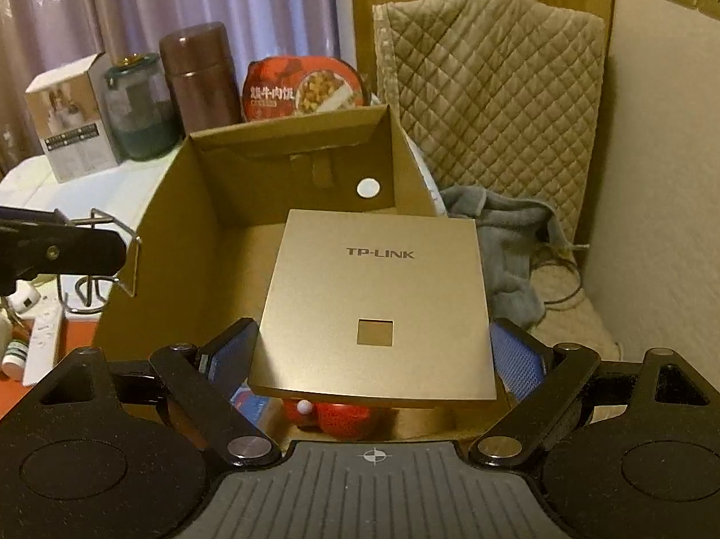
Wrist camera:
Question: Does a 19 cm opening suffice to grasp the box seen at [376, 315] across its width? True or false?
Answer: True.

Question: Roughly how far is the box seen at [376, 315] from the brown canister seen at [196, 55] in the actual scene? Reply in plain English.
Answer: In the real scene, the box seen at [376, 315] and the brown canister seen at [196, 55] are separated by 57 cm, point to point.

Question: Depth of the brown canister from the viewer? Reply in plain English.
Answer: Seen from the camera, the brown canister lies at a depth of 57 cm.

